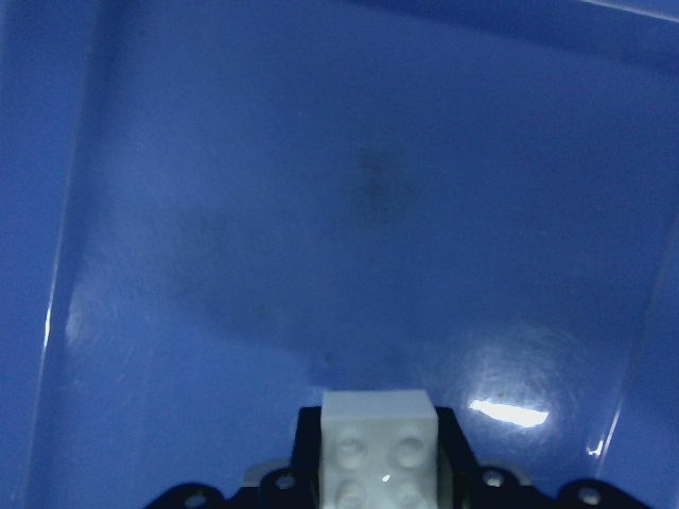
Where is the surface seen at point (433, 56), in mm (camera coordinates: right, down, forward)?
(30, -67, 166)

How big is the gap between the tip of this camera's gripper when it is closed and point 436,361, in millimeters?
34

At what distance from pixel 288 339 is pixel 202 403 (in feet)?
0.136

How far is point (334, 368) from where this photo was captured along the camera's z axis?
18.0cm

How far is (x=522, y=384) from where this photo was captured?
6.99 inches

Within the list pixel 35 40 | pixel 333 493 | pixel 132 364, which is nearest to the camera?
pixel 333 493

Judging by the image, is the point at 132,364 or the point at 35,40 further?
the point at 132,364

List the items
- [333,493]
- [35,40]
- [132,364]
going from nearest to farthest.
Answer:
[333,493]
[35,40]
[132,364]

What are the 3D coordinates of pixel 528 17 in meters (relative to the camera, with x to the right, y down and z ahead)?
(0.061, -0.079, 0.163)

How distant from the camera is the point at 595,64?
0.164 metres

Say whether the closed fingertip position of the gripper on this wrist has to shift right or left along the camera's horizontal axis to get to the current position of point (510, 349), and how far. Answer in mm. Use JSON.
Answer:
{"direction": "right", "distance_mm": 48}

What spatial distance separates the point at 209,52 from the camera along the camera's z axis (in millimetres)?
169

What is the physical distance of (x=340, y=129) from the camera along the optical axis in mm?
170

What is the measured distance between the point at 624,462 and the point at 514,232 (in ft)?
0.308

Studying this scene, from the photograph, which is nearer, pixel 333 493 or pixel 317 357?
pixel 333 493

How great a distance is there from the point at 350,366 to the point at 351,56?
109 mm

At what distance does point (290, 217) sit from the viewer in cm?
17.4

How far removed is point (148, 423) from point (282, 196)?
10.1 cm

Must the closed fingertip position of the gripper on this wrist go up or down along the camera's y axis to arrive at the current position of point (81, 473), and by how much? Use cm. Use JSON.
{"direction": "down", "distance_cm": 2.7}

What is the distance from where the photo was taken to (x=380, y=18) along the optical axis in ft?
0.542

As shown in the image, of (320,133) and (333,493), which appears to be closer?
(333,493)

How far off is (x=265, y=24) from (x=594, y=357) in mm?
164

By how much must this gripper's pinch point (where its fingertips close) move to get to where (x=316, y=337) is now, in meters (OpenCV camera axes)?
(-0.022, -0.028, 0.019)

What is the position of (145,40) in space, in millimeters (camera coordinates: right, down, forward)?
(-68, -74, 169)

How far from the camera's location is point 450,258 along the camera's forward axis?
17.3 centimetres

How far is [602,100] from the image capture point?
16.5 cm
